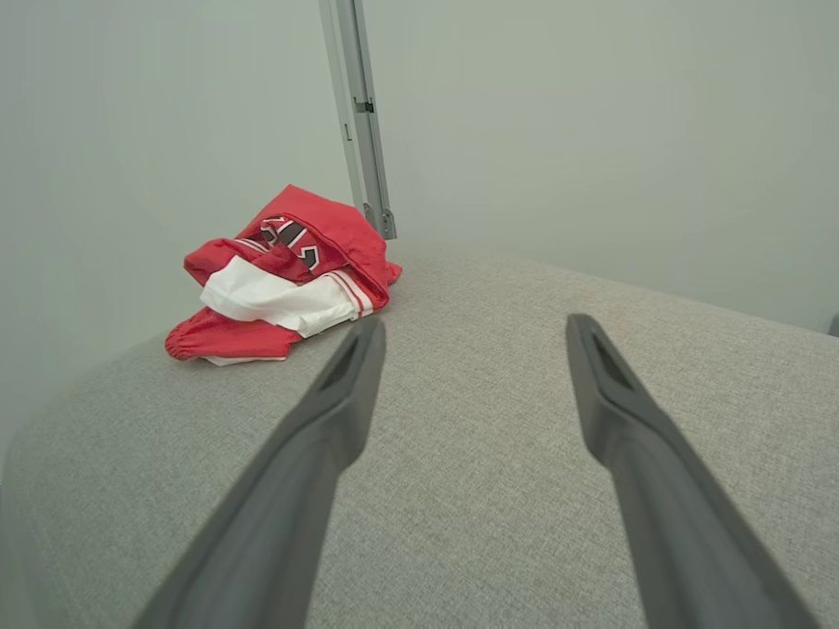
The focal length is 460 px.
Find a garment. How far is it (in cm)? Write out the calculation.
Position in the image: (299, 277)
Edge pixels: (175, 356), (368, 224)
Size in pixels = √((368 − 175)² + (356 − 224)²) = 234 px
Actual size ≈ 20.4 cm
Depth = focal length × actual size / size in pixels = 460 × 20.4 / 234 = 40.1 cm
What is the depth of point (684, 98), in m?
0.67
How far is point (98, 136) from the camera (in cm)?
64.9
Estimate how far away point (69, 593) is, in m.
0.26
